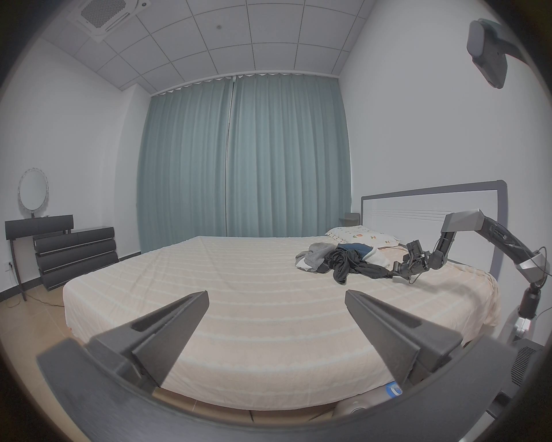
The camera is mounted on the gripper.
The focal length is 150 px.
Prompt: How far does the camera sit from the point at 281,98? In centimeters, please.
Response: Estimated at 180.6 cm.

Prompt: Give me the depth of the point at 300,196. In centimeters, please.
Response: Its depth is about 191.3 cm.

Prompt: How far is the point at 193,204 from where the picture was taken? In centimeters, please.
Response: It's about 191.0 cm away.

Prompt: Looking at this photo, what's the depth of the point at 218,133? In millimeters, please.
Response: Maybe 1835 mm.

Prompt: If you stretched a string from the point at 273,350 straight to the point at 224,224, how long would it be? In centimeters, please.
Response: Just about 180.6 cm.

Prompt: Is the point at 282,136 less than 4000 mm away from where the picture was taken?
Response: Yes

